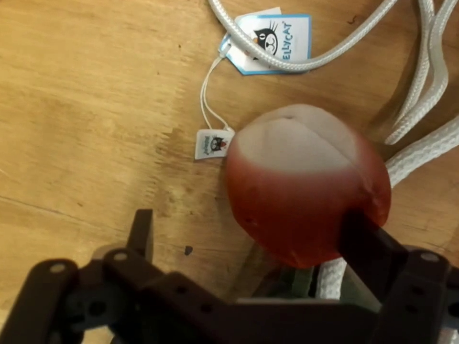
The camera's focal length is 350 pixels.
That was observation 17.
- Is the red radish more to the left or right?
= right
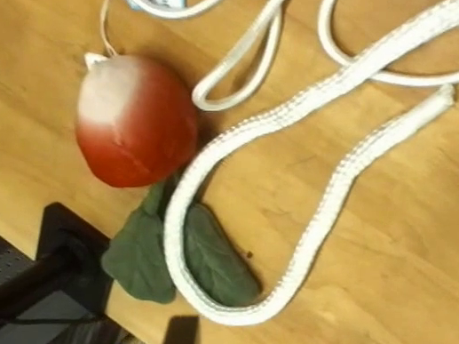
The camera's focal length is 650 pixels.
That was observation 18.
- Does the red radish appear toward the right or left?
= left
